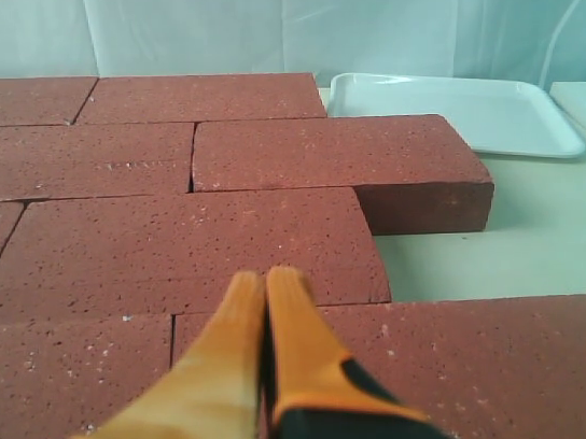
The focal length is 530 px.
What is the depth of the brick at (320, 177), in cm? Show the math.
Physical span ~ 23.0 cm
Edge pixels: (194, 181), (487, 172)
Apparent span = sqrt((487 - 194)**2 + (181 - 172)**2) = 293 px
Distance from the camera = focal length * physical span / apparent span = 530 * 23.0 / 293 = 41.6 cm
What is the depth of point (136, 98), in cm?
54.1
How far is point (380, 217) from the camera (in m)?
0.423
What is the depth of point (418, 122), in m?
0.497
